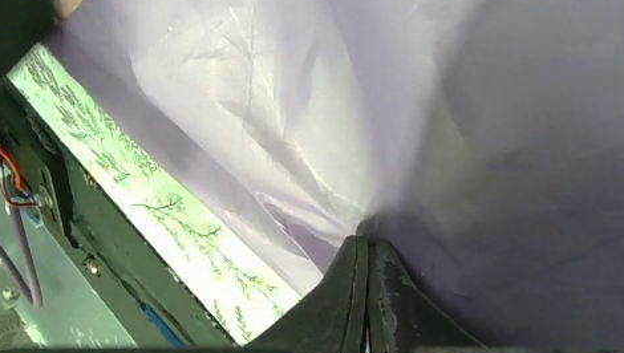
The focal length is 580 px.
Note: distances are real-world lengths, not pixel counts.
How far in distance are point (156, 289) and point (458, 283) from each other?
21.8 centimetres

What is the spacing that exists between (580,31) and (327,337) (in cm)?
6.3

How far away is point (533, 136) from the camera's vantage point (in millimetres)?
102

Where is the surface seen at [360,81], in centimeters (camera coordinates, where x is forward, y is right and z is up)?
(13.0, 1.1, 2.2)

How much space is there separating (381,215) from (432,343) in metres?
0.06

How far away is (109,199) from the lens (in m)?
0.30

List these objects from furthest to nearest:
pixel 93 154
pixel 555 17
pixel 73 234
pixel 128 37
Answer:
1. pixel 73 234
2. pixel 93 154
3. pixel 128 37
4. pixel 555 17

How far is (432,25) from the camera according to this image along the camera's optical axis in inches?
4.25

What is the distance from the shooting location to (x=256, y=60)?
0.15m

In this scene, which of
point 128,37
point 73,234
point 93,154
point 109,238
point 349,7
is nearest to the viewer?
point 349,7

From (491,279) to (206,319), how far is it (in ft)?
0.59

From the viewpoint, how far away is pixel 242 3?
0.15 m

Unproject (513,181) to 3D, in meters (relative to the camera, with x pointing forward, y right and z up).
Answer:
(0.108, 0.039, -0.001)

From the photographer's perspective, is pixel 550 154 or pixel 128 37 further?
pixel 128 37

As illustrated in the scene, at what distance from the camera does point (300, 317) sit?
8.9 cm

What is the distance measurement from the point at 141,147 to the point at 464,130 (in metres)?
0.16

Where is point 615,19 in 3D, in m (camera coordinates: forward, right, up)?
(0.084, 0.047, 0.024)

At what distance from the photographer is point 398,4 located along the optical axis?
0.11m

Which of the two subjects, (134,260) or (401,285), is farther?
(134,260)

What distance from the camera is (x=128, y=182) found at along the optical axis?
273 mm

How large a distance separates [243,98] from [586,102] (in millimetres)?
97

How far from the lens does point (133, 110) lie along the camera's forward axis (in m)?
0.23

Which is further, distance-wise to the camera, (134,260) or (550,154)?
(134,260)
